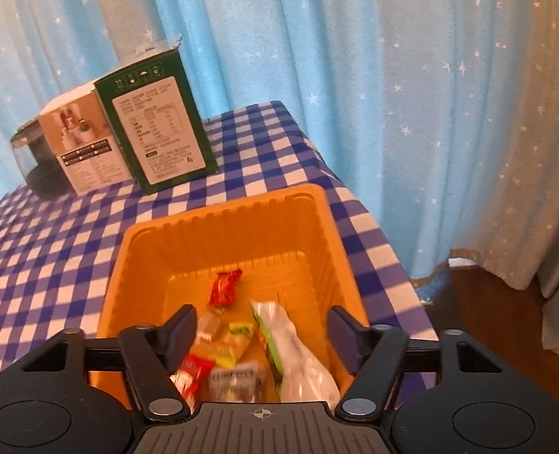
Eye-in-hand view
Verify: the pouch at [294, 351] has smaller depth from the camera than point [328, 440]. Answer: No.
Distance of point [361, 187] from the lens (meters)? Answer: About 0.884 m.
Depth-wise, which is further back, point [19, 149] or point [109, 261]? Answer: Point [19, 149].
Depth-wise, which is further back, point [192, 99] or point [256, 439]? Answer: Point [192, 99].
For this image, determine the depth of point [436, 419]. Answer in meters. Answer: About 0.050 m.
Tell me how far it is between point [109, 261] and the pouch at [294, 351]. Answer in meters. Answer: About 0.290 m.
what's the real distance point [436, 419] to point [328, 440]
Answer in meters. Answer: About 0.022 m.
